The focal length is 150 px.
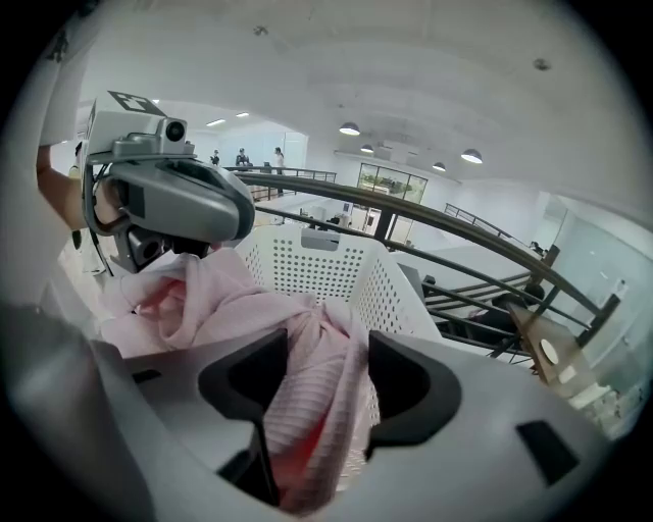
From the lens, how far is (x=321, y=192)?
0.780 meters

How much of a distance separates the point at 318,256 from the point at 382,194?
0.562 m

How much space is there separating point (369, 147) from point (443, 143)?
2.749 meters

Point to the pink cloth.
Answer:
[316, 377]

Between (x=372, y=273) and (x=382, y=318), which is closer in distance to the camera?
(x=382, y=318)

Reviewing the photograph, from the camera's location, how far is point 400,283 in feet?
0.711

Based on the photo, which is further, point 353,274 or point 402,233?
point 402,233

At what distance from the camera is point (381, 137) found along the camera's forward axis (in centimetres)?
491.7

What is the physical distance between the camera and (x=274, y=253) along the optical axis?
0.995 feet

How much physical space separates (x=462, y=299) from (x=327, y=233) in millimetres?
999

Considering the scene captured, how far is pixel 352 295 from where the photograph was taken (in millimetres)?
367

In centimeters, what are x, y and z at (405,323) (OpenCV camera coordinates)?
(10.5, 8.8, 18.3)

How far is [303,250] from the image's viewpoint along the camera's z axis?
0.307 m

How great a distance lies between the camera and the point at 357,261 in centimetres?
32.6

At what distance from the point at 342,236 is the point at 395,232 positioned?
8516mm

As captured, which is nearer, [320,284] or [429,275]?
[320,284]

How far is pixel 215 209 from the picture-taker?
68 millimetres

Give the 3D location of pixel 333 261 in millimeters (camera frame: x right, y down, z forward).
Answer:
(13, 8, 324)
